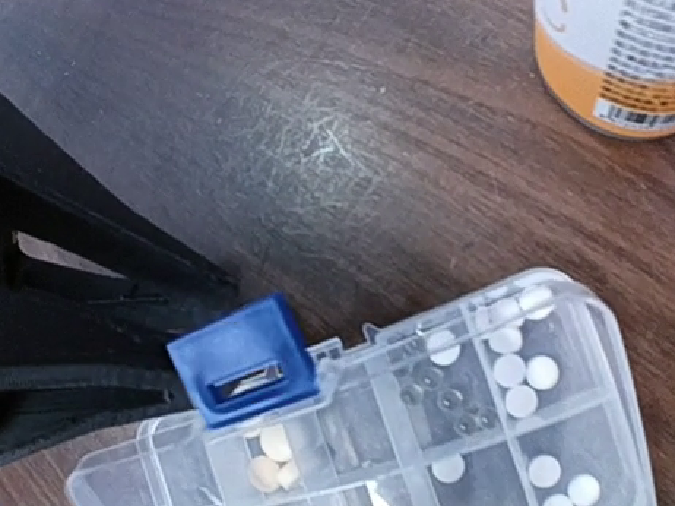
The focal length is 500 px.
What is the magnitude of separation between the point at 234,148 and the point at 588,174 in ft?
0.357

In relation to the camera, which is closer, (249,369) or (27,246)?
(249,369)

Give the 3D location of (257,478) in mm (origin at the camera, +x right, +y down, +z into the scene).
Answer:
(-23, 63, 128)

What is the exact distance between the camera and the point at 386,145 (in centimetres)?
14.1

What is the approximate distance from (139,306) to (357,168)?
71 millimetres

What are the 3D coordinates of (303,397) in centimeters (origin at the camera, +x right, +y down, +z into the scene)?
(-0.6, 2.5, 8.4)

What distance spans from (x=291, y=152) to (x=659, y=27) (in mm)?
110

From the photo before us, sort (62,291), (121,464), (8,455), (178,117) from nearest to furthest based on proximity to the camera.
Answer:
(8,455), (62,291), (121,464), (178,117)

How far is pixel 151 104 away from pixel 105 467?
5.35 inches

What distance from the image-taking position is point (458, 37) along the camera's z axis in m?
0.139

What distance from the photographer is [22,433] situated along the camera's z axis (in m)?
0.092

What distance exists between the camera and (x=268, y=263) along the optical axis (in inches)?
5.81

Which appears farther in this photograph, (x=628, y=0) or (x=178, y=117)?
(x=178, y=117)

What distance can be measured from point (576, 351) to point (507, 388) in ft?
0.065

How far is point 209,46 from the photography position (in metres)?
0.174

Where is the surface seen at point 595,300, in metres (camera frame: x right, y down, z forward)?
(0.065, 0.011, 0.113)

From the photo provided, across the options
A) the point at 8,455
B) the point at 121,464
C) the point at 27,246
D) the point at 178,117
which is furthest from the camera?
the point at 27,246

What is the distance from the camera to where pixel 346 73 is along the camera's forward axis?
150 mm

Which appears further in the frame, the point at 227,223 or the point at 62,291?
the point at 227,223

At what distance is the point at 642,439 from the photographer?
0.332ft

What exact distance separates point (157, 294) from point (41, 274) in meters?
0.036

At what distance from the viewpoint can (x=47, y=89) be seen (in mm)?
210

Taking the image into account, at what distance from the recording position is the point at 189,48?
177 mm
